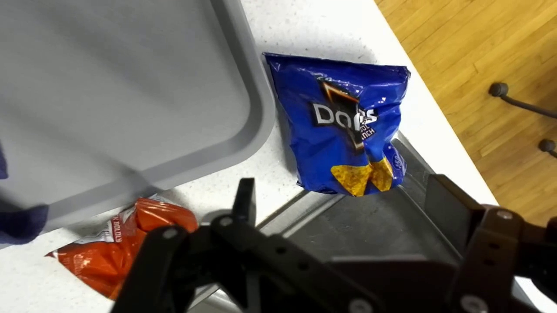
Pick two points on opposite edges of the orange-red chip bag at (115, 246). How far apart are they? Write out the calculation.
True size ≈ 9.9 cm
Endpoints: (78, 279), (166, 202)
Size in the image = √((166 - 78)² + (279 - 202)²) = 117 px
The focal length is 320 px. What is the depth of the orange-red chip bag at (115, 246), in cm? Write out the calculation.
Depth = focal length × true size / size in the image = 320 × 9.9 / 117 = 27.1 cm
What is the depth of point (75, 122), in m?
0.261
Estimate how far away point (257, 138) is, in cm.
28.3
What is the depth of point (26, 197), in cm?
29.1
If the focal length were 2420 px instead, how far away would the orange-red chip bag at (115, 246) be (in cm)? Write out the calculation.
Depth = focal length × true size / size in the image = 2420 × 9.9 / 117 = 204.8 cm
